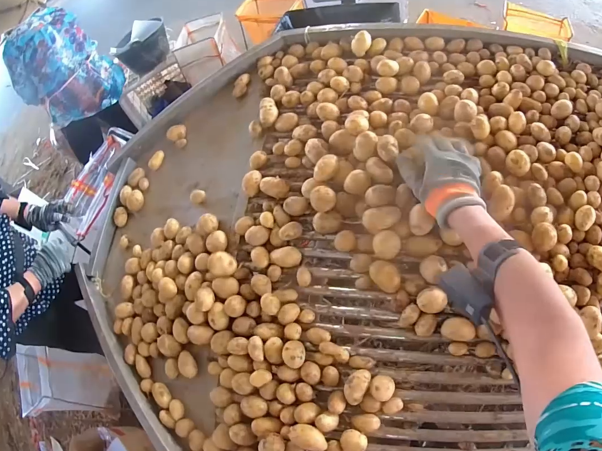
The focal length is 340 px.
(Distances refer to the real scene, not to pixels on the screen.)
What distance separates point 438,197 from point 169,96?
1694mm

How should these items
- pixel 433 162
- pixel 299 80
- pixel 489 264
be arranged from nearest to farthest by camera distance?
pixel 489 264, pixel 433 162, pixel 299 80

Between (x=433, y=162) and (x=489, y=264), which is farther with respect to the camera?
(x=433, y=162)

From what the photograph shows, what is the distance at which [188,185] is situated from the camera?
740mm

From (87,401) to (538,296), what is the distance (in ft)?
5.367

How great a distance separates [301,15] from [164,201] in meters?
0.818

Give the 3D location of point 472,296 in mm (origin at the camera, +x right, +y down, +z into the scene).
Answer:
(176, 74, 318)

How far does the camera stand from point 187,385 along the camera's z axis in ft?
1.793

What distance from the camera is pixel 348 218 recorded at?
56.0 cm

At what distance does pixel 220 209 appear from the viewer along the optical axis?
2.209 ft

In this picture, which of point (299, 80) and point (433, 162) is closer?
point (433, 162)

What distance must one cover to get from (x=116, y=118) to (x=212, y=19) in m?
0.651

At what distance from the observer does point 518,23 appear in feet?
3.760

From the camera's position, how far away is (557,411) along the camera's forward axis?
16.1 centimetres

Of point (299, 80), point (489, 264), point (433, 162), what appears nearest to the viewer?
point (489, 264)

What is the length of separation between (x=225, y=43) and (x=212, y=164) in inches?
36.75

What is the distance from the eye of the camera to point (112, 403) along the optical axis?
1.182 m

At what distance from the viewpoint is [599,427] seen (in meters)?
0.123

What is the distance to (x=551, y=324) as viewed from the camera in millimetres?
220

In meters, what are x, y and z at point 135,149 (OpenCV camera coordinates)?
(-0.433, -0.197, 0.794)

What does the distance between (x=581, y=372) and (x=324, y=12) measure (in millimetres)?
1257

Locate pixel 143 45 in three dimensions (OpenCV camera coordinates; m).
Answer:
(-0.794, -0.858, 1.354)
